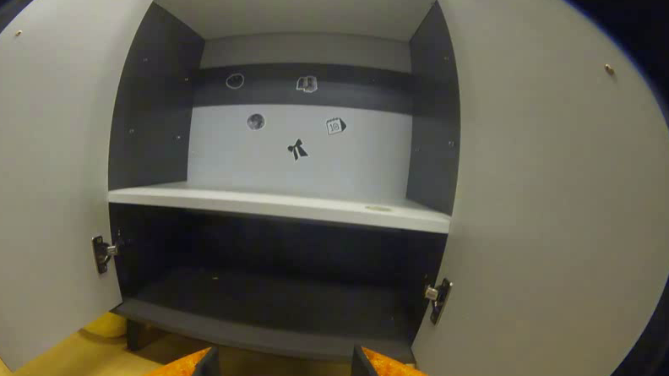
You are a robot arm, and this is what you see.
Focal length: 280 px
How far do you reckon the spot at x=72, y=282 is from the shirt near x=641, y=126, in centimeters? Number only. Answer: no shirt visible
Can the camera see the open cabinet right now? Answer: yep
